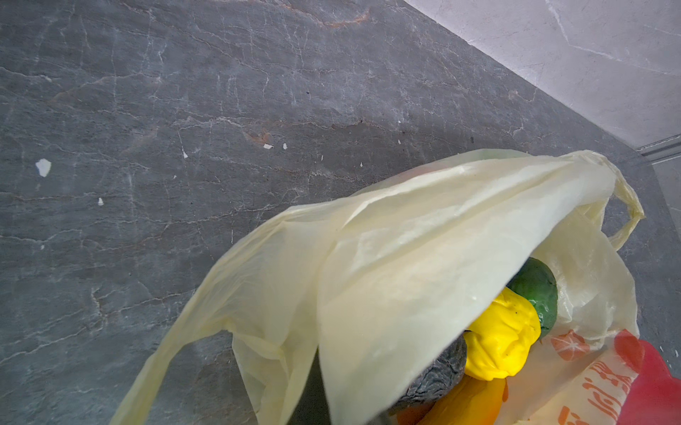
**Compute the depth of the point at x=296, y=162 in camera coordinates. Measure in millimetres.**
~204mm

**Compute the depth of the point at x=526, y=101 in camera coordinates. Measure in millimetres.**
~396mm

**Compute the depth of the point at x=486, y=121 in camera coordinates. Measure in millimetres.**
~334mm

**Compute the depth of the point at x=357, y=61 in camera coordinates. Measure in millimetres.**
~266mm

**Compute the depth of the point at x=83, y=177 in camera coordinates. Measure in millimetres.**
~147mm

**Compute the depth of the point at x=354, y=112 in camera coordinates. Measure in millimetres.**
~244mm

